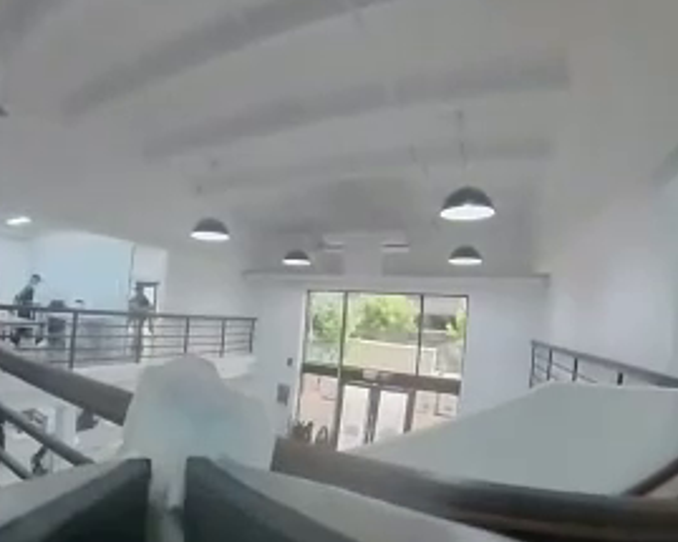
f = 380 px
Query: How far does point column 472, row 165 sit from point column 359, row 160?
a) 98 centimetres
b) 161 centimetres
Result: b)
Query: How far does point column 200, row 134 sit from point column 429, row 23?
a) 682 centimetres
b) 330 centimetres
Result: b)
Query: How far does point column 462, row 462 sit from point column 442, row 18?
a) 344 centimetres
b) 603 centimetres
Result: a)
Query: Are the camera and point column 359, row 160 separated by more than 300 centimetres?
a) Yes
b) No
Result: a)
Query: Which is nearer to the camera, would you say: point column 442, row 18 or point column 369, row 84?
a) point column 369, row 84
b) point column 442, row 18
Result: b)
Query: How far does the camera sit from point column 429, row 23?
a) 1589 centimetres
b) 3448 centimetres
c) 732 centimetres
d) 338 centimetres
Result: d)
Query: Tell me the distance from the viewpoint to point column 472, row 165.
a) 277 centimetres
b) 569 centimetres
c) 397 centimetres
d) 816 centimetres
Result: b)
